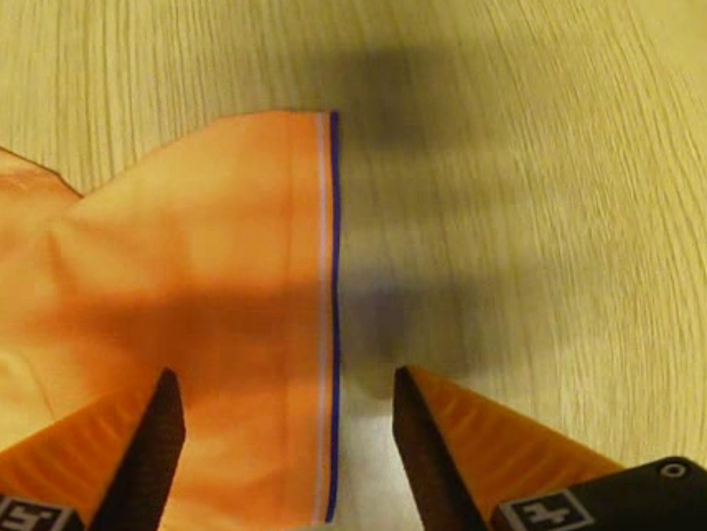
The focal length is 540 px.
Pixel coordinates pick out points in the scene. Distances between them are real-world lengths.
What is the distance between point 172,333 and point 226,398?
1.11 inches

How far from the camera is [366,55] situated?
17.1 centimetres

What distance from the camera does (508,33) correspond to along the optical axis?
0.17m

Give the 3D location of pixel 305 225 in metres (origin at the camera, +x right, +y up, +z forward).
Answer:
(-0.015, 0.014, 0.165)

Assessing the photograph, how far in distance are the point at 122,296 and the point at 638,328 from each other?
17.4cm

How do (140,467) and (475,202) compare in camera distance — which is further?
(475,202)

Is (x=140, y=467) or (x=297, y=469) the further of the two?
(x=297, y=469)

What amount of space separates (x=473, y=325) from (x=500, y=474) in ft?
0.23

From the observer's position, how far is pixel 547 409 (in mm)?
167

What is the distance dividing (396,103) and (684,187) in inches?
4.68

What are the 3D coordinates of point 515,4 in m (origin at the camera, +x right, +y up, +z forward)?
(0.067, 0.110, 0.176)

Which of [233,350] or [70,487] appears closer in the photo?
[70,487]

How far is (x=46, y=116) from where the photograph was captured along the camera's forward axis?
0.16m

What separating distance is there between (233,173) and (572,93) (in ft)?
0.42

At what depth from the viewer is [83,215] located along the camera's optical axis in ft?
0.51

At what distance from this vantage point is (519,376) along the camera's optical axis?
16.6 centimetres

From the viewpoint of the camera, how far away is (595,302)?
17.0 cm

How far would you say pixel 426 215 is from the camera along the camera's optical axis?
0.553ft

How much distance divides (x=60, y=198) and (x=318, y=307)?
95 mm

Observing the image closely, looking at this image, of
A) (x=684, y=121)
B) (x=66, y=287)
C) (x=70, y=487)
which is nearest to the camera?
(x=70, y=487)

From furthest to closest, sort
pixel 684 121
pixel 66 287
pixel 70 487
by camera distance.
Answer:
pixel 684 121 > pixel 66 287 > pixel 70 487

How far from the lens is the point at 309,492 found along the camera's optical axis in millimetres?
158

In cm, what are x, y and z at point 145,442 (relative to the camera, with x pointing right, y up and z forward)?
(-4.7, -5.1, 11.5)
